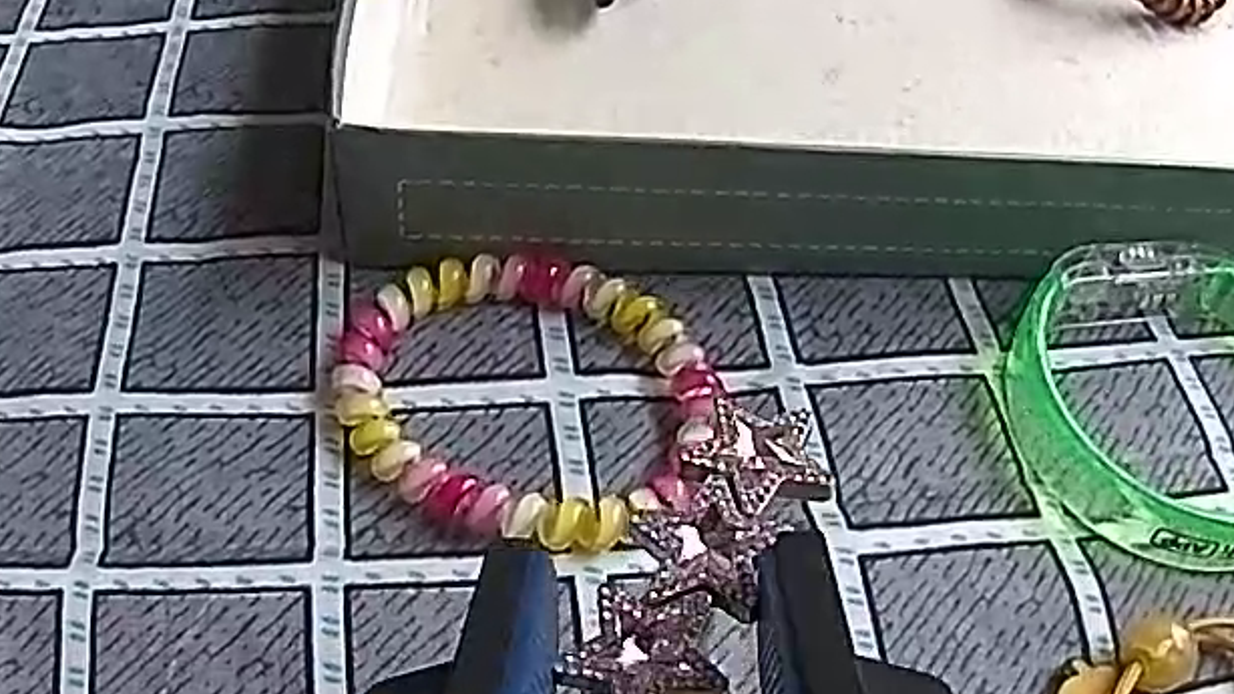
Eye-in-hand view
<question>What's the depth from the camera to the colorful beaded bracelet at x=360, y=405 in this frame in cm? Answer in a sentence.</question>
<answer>The z-distance from the camera to the colorful beaded bracelet at x=360, y=405 is 21.4 centimetres.</answer>
